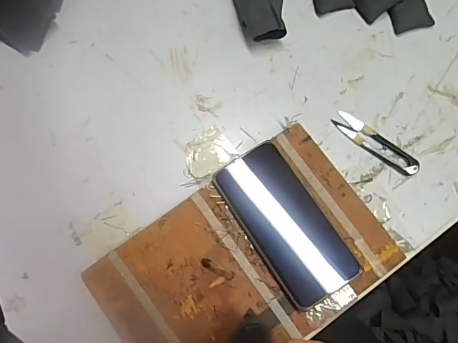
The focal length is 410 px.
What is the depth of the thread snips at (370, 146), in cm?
43.2
